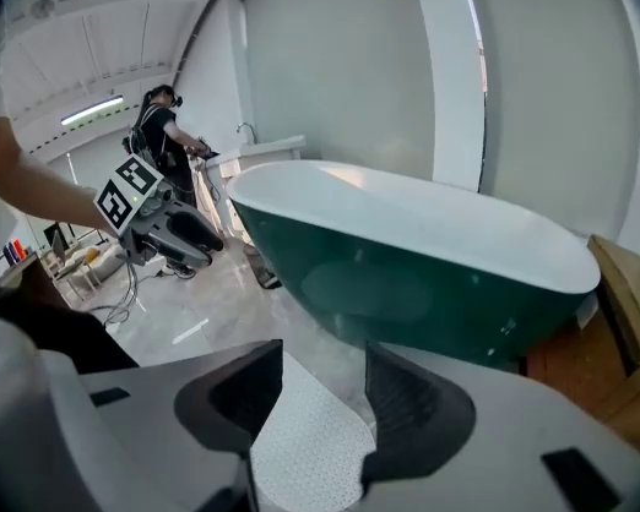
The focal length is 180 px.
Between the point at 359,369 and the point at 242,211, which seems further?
the point at 359,369

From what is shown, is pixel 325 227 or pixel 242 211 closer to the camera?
pixel 325 227

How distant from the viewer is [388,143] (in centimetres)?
90.3

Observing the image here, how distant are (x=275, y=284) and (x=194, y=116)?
2803 millimetres

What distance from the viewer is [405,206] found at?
79.5 cm

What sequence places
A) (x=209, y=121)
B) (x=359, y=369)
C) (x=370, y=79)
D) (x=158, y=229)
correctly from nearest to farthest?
1. (x=158, y=229)
2. (x=359, y=369)
3. (x=370, y=79)
4. (x=209, y=121)

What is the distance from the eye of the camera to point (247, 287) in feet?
3.675

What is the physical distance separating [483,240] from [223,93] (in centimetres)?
236.4

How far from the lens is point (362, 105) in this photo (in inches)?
34.08

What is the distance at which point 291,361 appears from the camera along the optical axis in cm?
67.8

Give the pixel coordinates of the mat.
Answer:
[302, 455]

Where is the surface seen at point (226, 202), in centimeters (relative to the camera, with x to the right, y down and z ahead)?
(-65.8, -36.9, 119.1)

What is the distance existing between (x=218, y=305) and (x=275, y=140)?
55.06 inches

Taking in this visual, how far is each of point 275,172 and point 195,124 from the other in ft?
8.124

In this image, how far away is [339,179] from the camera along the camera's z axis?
0.948 metres

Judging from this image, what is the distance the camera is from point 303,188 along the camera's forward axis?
89.8 cm

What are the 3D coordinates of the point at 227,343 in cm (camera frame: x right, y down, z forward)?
(-43.5, 41.4, 78.1)

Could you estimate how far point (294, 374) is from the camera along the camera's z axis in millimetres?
635
